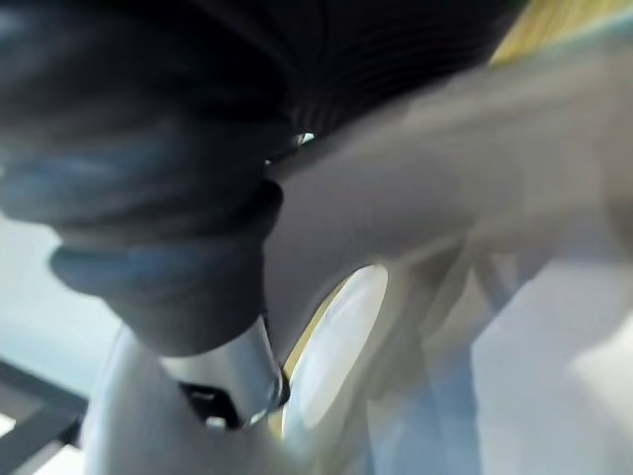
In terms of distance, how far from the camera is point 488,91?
0.221 feet

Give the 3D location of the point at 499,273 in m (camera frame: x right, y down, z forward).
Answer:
(0.077, 0.010, 0.119)

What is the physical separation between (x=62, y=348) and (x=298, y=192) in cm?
24.3

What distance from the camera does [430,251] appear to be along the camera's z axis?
0.12 metres

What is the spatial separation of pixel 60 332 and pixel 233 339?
0.23 m

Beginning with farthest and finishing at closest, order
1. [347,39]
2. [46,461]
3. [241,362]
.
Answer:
[46,461], [241,362], [347,39]

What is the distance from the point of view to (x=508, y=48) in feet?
0.41

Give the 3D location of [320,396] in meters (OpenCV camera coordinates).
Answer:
(0.006, 0.067, 0.136)

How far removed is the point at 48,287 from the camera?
210 millimetres

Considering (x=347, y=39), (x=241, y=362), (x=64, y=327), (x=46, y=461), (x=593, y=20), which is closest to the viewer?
(x=347, y=39)

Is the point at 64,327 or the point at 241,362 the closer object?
the point at 241,362

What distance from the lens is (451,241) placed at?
4.64 inches

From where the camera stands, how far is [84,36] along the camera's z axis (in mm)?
31

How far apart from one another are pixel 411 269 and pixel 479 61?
0.08 meters

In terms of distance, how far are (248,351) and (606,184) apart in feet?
0.44

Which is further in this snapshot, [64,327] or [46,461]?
[64,327]

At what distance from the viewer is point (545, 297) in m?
0.11

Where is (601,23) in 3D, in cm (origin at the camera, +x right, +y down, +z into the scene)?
(8.7, -6.6, 8.3)

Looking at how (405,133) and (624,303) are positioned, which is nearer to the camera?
(405,133)

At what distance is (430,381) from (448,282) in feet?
0.14

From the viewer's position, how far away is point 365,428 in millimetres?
126

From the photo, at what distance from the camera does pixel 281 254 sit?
90mm

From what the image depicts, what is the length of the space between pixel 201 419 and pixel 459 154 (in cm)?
9.3
